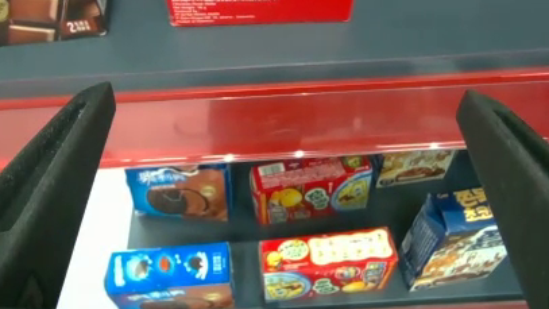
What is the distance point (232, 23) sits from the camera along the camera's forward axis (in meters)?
0.214

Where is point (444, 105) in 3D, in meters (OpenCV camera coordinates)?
(0.080, -0.023, 0.210)

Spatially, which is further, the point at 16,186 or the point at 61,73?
the point at 61,73

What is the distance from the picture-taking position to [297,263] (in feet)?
1.483

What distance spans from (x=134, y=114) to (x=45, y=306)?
0.403 ft

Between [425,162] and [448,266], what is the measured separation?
13.6cm

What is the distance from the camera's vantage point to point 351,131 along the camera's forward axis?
0.691 ft

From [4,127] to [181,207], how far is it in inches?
13.87

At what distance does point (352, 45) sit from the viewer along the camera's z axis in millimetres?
209

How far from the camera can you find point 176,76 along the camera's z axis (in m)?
0.199

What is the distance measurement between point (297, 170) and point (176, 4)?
0.314 metres

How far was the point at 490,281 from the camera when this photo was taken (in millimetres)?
506

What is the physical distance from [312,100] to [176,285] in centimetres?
30.7

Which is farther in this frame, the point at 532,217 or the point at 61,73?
the point at 61,73

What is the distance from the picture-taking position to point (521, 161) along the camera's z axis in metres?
0.101

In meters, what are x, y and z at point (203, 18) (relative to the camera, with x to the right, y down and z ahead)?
(-0.035, -0.066, 0.208)

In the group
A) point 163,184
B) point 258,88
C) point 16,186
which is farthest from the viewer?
point 163,184

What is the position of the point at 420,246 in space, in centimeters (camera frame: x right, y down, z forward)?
(14.6, 9.2, 45.7)

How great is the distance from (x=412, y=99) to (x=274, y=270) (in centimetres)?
29.0

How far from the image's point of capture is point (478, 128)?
0.395 ft

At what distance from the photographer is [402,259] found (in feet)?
1.656

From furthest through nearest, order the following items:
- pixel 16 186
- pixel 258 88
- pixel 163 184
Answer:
pixel 163 184, pixel 258 88, pixel 16 186

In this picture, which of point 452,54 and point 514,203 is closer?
point 514,203
